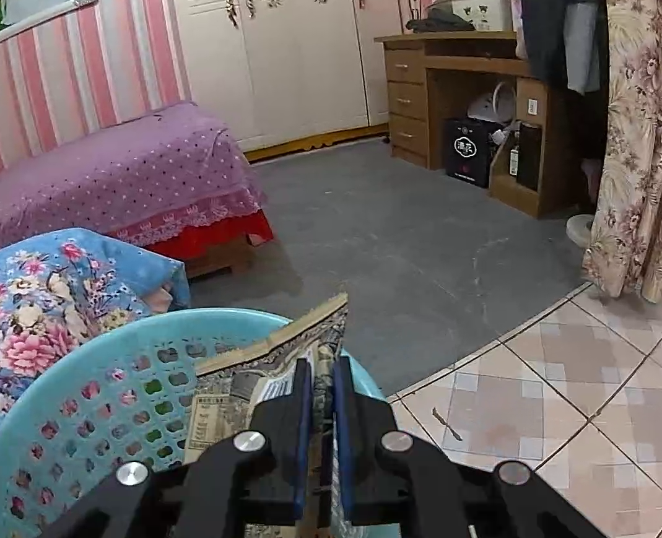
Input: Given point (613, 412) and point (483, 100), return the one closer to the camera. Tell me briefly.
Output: It's point (613, 412).
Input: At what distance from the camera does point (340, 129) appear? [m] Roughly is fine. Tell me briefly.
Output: 2.6 metres.
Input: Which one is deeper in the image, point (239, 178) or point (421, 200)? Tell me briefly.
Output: The farther one is point (421, 200).
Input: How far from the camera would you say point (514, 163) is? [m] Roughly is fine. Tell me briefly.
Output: I'd estimate 1.5 metres.
